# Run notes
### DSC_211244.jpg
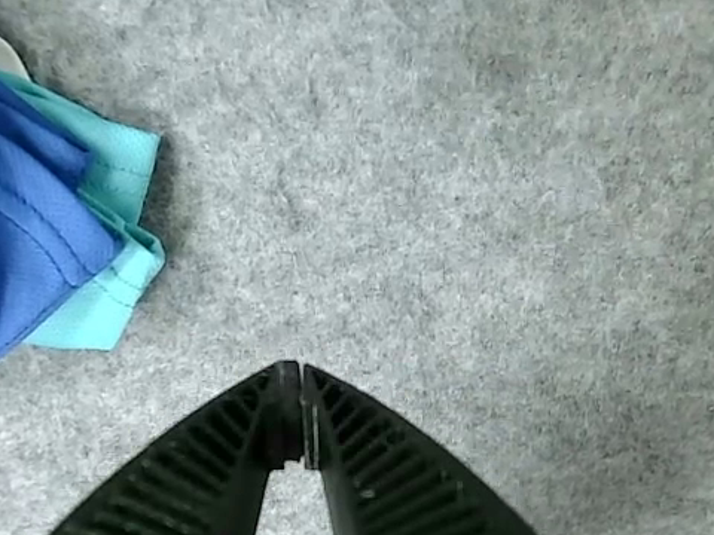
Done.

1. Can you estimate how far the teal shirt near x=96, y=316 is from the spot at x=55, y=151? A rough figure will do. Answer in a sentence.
It's about 2 in.
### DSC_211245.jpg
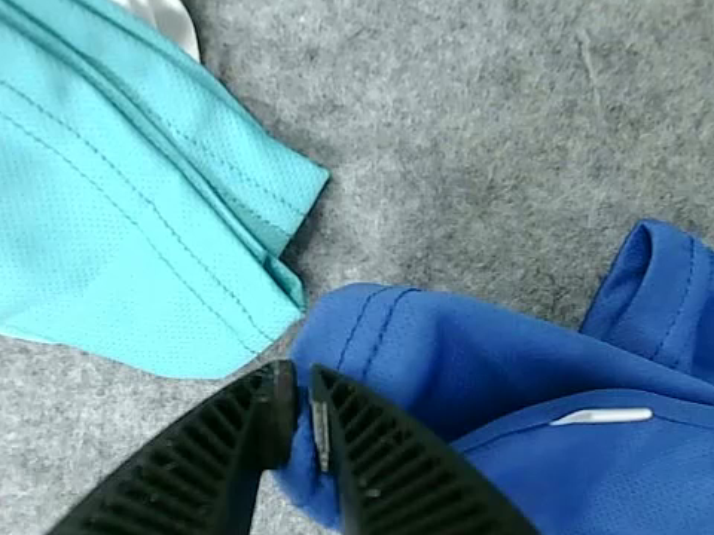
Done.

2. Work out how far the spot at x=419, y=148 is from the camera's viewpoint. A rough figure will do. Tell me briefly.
7 in from the camera.
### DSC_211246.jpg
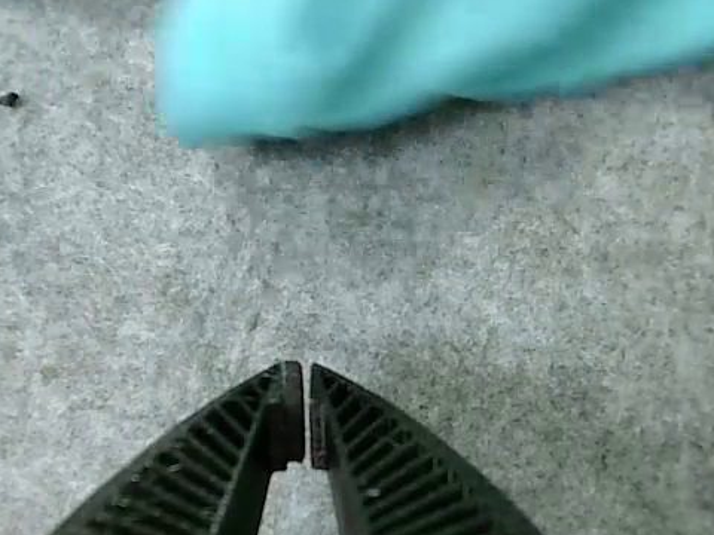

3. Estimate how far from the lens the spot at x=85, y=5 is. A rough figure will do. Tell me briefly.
7 in.
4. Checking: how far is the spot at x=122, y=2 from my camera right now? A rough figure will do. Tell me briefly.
7 in from the camera.
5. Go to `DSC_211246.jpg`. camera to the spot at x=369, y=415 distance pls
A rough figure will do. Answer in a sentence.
The spot at x=369, y=415 sits about 4 in away.
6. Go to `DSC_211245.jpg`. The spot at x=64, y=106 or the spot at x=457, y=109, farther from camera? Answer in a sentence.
That would be the spot at x=457, y=109.
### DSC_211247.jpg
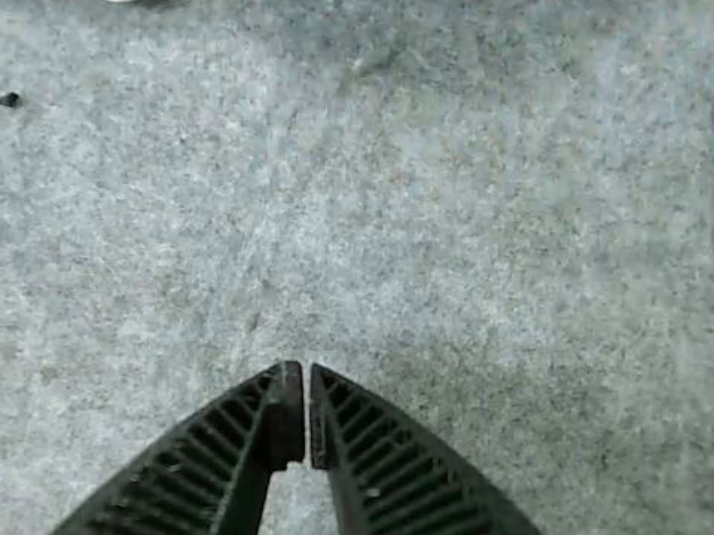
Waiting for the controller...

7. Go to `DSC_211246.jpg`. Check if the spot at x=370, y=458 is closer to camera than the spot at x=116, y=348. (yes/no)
Yes.
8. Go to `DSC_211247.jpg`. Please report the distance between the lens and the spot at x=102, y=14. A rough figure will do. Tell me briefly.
Estimated at 7 in.
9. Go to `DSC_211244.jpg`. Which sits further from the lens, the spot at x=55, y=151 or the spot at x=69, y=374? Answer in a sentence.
It's the spot at x=69, y=374.
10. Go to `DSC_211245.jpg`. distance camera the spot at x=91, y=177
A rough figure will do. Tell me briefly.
Around 6 in.
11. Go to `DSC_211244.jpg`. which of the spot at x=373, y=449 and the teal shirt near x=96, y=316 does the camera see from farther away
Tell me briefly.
Looks like the teal shirt near x=96, y=316.
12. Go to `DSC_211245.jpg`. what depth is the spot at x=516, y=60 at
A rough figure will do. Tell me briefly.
Approximately 7 in.
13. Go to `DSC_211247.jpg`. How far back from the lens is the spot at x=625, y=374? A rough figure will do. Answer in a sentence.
The spot at x=625, y=374 sits about 5 in away.
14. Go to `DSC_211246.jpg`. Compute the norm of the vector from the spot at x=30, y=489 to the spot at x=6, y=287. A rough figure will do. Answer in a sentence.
I'd say 2 in.
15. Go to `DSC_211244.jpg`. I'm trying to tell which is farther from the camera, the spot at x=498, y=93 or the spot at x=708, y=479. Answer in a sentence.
That would be the spot at x=708, y=479.
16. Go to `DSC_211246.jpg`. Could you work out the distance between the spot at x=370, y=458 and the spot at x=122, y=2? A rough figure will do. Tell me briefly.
About 5 in.
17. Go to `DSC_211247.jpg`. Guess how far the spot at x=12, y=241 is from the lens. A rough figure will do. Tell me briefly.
6 in.
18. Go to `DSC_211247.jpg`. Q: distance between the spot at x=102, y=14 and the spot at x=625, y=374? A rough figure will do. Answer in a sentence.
I'd say 6 in.
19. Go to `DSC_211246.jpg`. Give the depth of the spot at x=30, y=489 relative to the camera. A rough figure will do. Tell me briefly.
Close to 6 in.
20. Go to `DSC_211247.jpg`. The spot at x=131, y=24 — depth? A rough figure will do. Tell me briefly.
Looks like 7 in.
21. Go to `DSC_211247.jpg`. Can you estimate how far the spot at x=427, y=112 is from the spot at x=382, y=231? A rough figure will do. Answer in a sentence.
They're about 1 in apart.
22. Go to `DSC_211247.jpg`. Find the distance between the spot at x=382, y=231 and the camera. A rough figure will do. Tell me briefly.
Approximately 6 in.
